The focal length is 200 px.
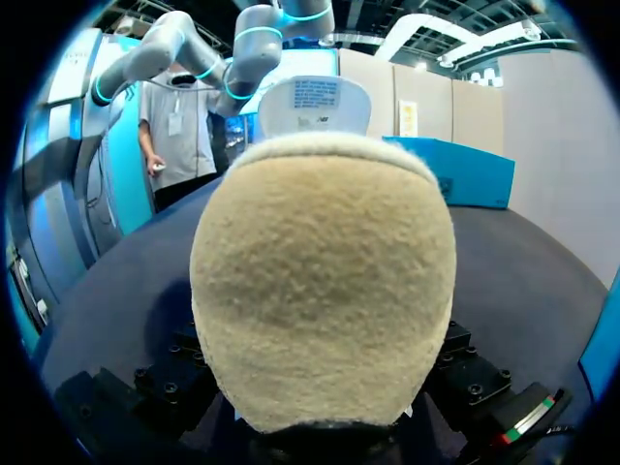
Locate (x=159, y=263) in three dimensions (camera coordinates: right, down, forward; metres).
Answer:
(-0.216, 0.034, 0.203)

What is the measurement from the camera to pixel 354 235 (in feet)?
0.144

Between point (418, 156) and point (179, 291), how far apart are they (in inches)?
19.63

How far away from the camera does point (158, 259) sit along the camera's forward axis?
21.2cm

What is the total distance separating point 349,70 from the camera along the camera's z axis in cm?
148.0

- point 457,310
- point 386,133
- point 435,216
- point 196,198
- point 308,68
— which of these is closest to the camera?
point 435,216

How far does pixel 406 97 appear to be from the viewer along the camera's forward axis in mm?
1743

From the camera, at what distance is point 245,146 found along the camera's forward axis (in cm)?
196.7

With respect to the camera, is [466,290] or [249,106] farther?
[249,106]

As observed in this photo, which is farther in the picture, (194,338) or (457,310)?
(457,310)

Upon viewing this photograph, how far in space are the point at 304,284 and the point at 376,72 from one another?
7.799 ft

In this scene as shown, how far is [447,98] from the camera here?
67.76 inches

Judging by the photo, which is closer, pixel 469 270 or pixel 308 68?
pixel 469 270

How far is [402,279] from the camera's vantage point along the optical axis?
46mm

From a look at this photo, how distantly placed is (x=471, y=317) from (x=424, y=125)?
8.118 feet

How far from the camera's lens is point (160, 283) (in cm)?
17.0

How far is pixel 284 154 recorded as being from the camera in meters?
0.047

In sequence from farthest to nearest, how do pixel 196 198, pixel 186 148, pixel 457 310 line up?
pixel 186 148 > pixel 196 198 > pixel 457 310

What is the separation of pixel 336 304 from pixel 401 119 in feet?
7.908

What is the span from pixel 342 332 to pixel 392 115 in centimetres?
237.1

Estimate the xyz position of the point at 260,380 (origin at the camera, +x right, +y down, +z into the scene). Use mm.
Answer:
(-18, 41, 46)

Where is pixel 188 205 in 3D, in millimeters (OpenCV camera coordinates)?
(-333, -80, 418)

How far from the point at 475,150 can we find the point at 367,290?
48.3 cm
